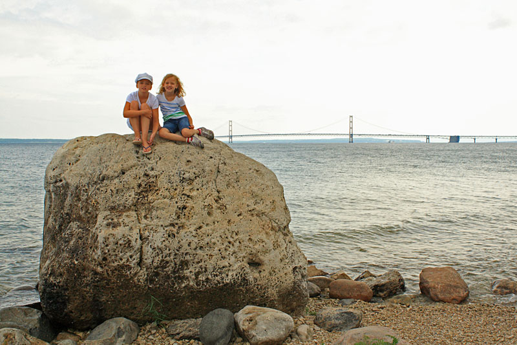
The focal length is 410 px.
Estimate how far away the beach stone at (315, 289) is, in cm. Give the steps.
Edge pixels: (310, 281), (310, 297)
Actual size ≈ 26.1 cm
Apparent size = 297 − 281 = 16 px
Distance from the camera = focal length × actual size ÷ apparent size = 410 × 26.1 ÷ 16 = 668.8 cm
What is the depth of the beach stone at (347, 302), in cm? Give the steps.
Edge pixels: (338, 302), (355, 301)
Actual size ≈ 26.7 cm
Apparent size = √((355 − 338)² + (302 − 301)²) = 17 px
Distance from the camera = focal length × actual size ÷ apparent size = 410 × 26.7 ÷ 17 = 643.9 cm
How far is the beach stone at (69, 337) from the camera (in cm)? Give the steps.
Edge pixels: (56, 336), (80, 337)
Actual size ≈ 29.0 cm
Apparent size = √((80 − 56)² + (337 − 336)²) = 24 px
Distance from the camera = focal length × actual size ÷ apparent size = 410 × 29.0 ÷ 24 = 495.4 cm
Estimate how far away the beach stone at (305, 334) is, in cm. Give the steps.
Edge pixels: (295, 332), (313, 332)
Actual size ≈ 21.0 cm
Apparent size = 313 − 295 = 18 px
Distance from the camera = focal length × actual size ÷ apparent size = 410 × 21.0 ÷ 18 = 478.3 cm
